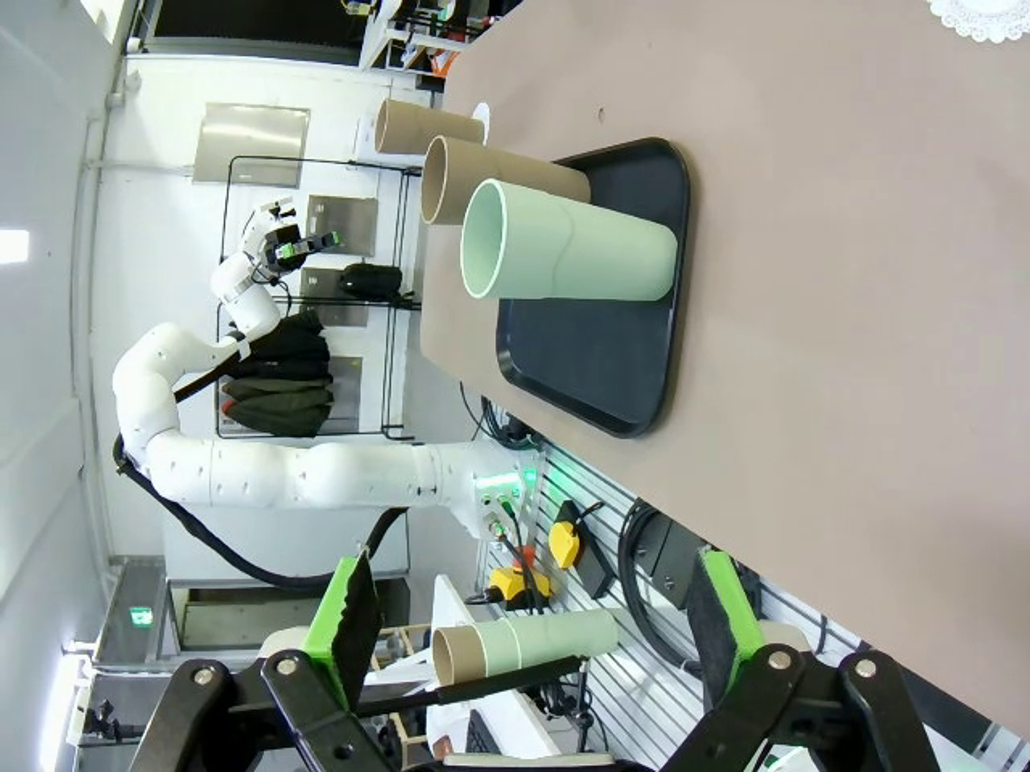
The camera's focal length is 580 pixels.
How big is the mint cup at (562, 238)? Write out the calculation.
Physical size ≈ 17.0 cm
Endpoints: (462, 238), (675, 240)
Size in the image = √((675 - 462)² + (240 - 238)²) = 213 px
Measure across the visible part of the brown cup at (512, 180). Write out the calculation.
Physical size ≈ 16.9 cm
Endpoints: (422, 180), (588, 180)
Size in the image = 588 - 422 = 166 px
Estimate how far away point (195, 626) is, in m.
4.962
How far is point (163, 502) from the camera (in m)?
0.865
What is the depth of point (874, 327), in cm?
29.4
